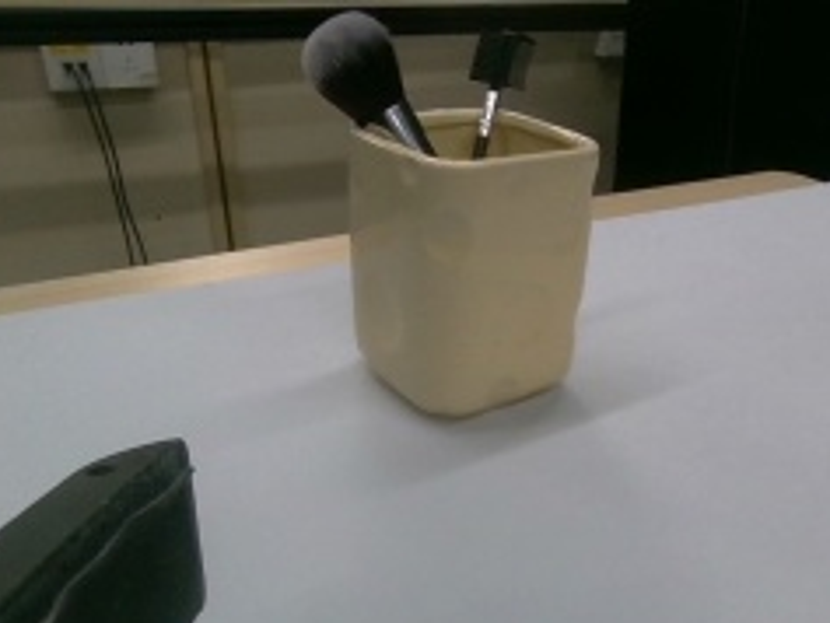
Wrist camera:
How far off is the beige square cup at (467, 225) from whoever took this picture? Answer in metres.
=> 0.270 m or so.
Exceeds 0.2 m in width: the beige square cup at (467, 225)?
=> no
